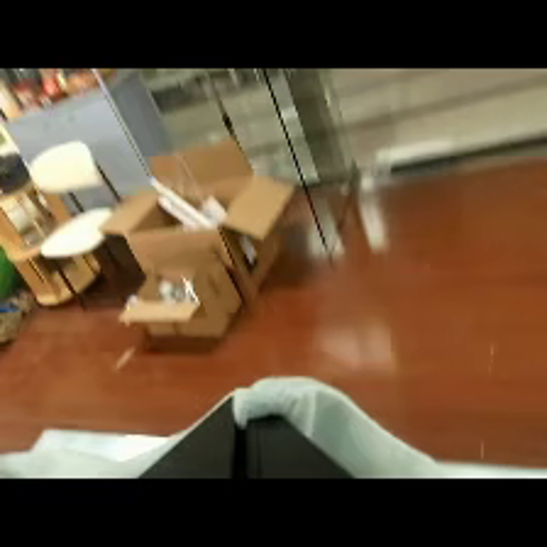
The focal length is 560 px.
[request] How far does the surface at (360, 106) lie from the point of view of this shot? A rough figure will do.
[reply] Estimated at 1.62 m.
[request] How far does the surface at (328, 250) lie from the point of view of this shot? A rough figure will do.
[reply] Estimated at 1.36 m.
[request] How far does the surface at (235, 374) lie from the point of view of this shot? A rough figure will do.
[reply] Estimated at 1.15 m.
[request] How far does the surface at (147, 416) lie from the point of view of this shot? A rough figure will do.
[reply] Estimated at 1.16 m.
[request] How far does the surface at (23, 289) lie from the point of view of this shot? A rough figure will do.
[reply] Estimated at 1.74 m.
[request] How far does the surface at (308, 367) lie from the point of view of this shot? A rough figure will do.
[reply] Estimated at 1.08 m.
